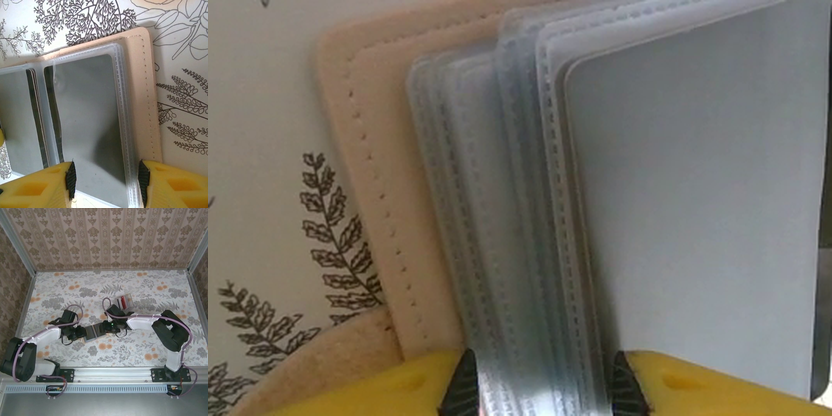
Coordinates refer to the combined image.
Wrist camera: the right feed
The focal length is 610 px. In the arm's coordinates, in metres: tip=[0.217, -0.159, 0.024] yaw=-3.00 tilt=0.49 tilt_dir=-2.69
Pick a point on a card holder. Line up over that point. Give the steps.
Card holder: at (701, 172)
Going straight down, the gripper lands at: (535, 364)
Offset right in the image: about 0.027 m
Offset up in the image: about 0.031 m
Image right, in the arm's axes = (cos(yaw), sin(yaw)) = (cos(-3.00), sin(-3.00)) = (-0.990, -0.141)
Image up, in the arm's axes = (-sin(yaw), cos(yaw)) = (0.141, -0.990)
Move = offset right * image right + offset up * image up = 0.027 * (-0.990, -0.141) + 0.031 * (0.141, -0.990) = (-0.022, -0.034) m
Target = tip + move = (0.217, -0.159) + (-0.022, -0.034) = (0.195, -0.193) m
Distance to move = sqrt((-0.022)^2 + (-0.034)^2) = 0.040 m
Already lined up (within 0.02 m)? 0.040 >= 0.02, so no
